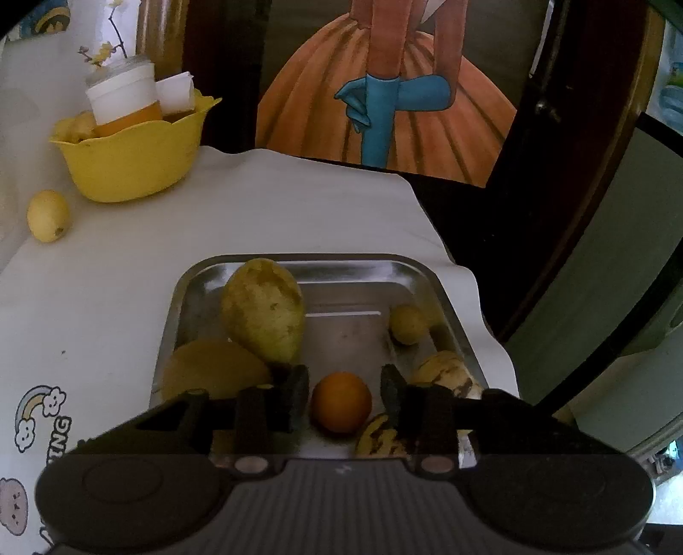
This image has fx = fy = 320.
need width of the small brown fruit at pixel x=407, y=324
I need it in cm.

2.4 cm

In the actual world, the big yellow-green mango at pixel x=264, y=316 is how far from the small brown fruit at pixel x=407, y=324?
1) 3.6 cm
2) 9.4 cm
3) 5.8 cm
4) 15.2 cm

2)

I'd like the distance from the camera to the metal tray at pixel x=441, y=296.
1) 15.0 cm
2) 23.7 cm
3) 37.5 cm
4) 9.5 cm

2)

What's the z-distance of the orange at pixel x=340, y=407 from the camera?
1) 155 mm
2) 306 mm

1)

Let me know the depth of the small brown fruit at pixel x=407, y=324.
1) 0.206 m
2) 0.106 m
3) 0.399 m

1)

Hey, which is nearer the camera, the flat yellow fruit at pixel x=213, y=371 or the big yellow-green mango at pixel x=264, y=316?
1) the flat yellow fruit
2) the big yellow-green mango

1)

